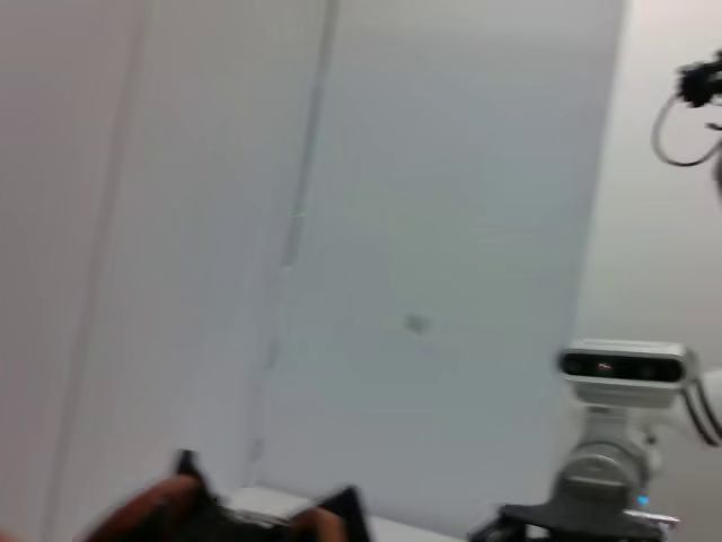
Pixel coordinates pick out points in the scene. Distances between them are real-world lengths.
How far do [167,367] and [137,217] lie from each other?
0.189m

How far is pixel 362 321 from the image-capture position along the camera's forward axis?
3.192 feet

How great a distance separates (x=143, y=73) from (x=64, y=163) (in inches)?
4.97

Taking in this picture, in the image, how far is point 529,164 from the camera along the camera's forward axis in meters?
0.915

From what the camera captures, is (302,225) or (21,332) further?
(302,225)

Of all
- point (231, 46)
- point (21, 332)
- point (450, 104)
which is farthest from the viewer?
point (450, 104)

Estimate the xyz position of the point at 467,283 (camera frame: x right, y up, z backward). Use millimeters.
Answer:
(155, -14, -935)

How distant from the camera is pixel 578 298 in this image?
89.8 cm

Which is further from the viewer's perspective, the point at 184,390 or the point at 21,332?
the point at 184,390

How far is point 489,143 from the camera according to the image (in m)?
0.927

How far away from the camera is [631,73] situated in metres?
1.515

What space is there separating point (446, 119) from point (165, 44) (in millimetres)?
407

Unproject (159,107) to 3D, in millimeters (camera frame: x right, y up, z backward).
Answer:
(-192, 165, -685)

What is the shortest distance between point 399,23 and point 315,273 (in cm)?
36.6

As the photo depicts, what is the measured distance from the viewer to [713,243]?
1.577 meters

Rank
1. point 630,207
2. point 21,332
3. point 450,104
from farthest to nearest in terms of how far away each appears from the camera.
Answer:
point 630,207, point 450,104, point 21,332

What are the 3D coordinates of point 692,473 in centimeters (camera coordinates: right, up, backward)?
(74.1, -43.8, -152.0)

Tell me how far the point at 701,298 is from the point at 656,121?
416 millimetres

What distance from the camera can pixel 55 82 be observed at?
0.565m

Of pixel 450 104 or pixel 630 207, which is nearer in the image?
pixel 450 104

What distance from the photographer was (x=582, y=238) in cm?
90.0

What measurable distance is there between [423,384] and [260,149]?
1.256 ft

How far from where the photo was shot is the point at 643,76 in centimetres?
151.1
